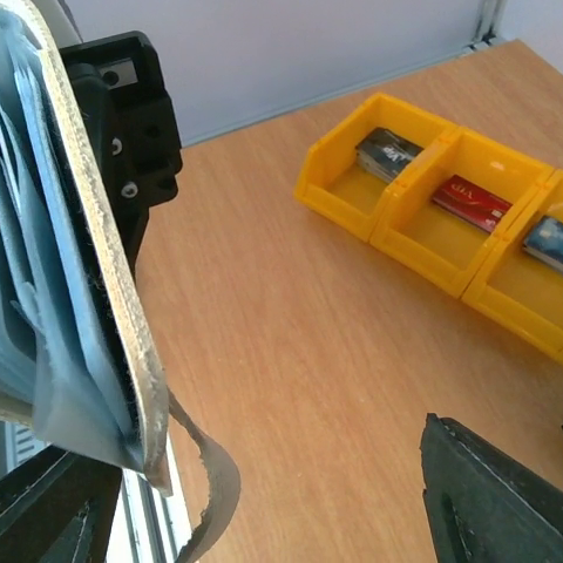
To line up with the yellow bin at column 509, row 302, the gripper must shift right.
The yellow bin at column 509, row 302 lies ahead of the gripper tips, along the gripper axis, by 34 cm.
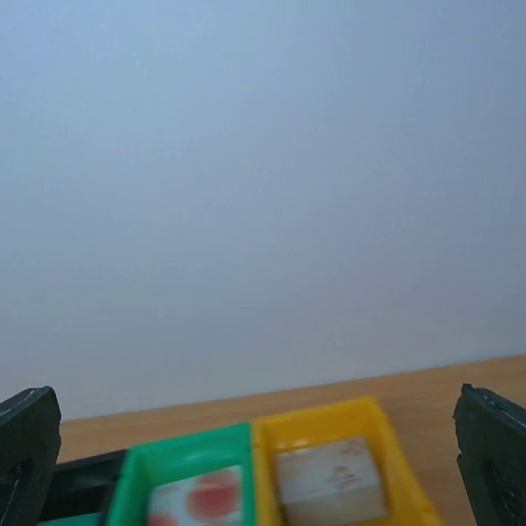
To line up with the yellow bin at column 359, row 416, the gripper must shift right.
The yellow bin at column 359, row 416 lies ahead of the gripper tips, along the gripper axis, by 23 cm.
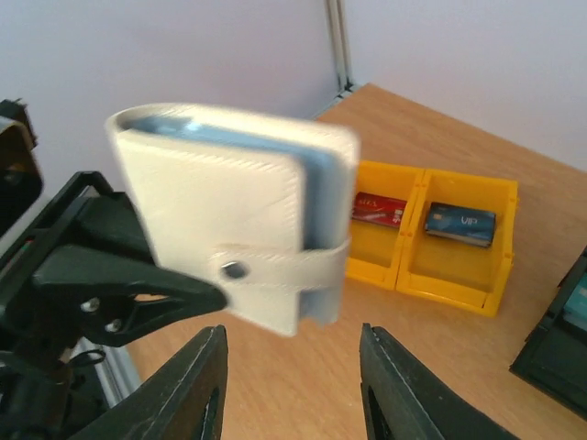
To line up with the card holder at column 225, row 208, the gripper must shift left.
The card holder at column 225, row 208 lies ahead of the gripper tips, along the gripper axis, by 4 cm.
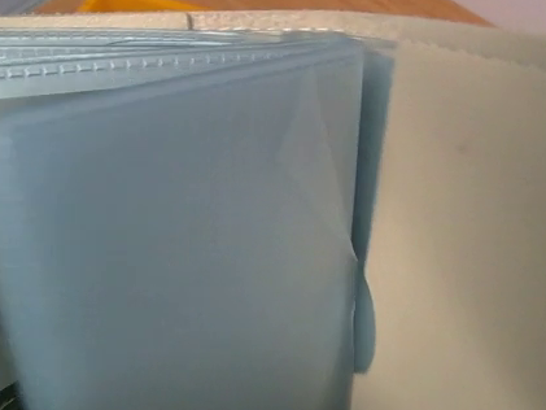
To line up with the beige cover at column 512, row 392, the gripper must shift right.
